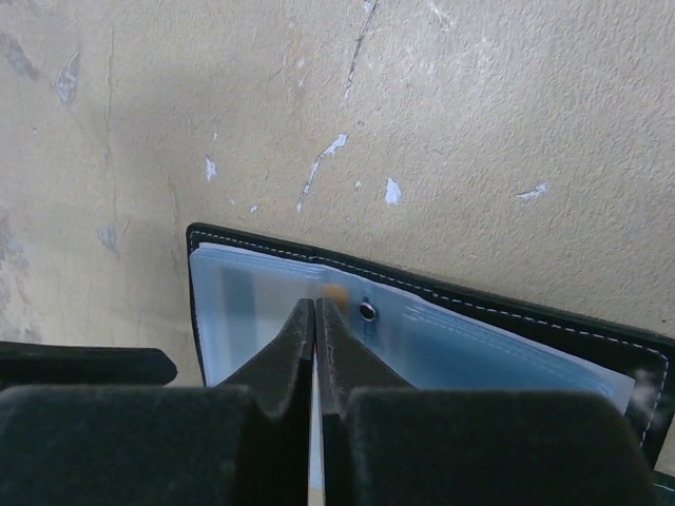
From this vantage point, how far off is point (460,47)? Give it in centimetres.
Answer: 10.9 cm
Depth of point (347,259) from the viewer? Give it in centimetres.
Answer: 14.4 cm
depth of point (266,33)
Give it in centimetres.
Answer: 13.4 cm
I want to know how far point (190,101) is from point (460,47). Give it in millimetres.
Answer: 94 mm
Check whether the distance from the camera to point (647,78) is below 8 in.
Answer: yes
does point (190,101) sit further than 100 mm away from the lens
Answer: yes
